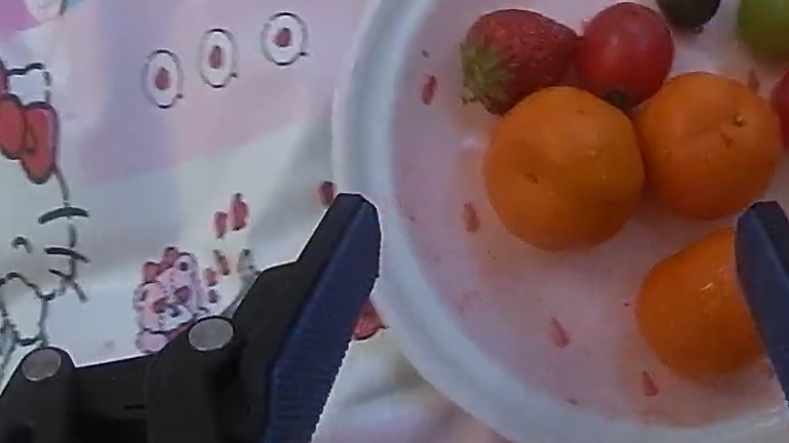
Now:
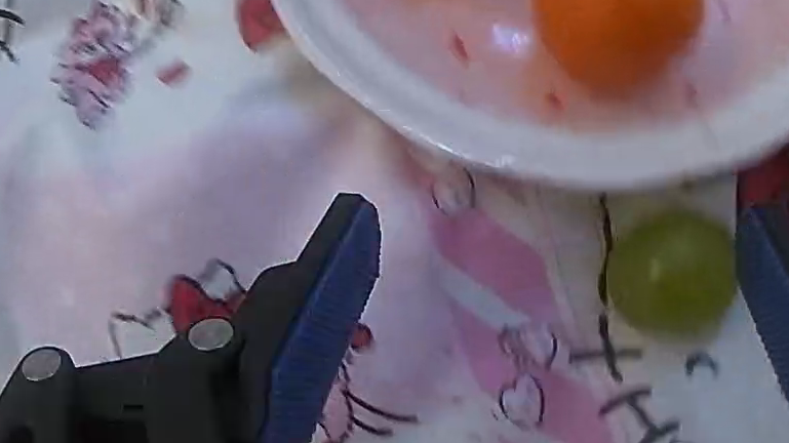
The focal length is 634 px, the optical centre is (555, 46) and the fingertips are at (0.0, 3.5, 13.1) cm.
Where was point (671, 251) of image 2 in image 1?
out of view
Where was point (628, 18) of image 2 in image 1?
[723, 328]
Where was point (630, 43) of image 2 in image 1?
[723, 345]
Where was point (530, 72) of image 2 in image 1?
[628, 354]
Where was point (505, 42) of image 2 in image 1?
[601, 325]
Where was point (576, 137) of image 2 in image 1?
[672, 433]
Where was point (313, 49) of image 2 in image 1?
[414, 350]
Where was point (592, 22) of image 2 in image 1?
[690, 329]
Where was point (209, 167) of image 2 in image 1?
out of view
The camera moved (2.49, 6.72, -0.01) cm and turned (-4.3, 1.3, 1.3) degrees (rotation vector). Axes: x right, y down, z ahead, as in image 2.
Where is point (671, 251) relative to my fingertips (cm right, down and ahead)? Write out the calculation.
Match in image 1: out of view, so can't triangulate
Depth ≈ 13.9 cm
Right of the camera ≈ 2.7 cm
Down from the camera ≈ 4.7 cm
Offset = (right, down, depth) - fingertips = (2.7, 4.7, 13.9) - (0.0, 3.5, 13.1) = (2.7, 1.2, 0.8) cm
Is that point where the fingertips would close? maybe
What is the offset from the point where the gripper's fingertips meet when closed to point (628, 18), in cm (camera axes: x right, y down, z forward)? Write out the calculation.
Match in image 1: (723, 328)
Lens distortion: too large to triangulate
Depth ≈ 14.7 cm
Right of the camera = (x - centre x) · depth / focal length = (628 - 555) · 14.7 / 634 = 1.7 cm
Down from the camera = (y - centre y) · depth / focal length = (18 - 46) · 14.7 / 634 = -0.6 cm
Offset = (right, down, depth) - fingertips = (1.7, -0.6, 14.7) - (0.0, 3.5, 13.1) = (1.7, -4.1, 1.6) cm
Is that point where the fingertips would close? no
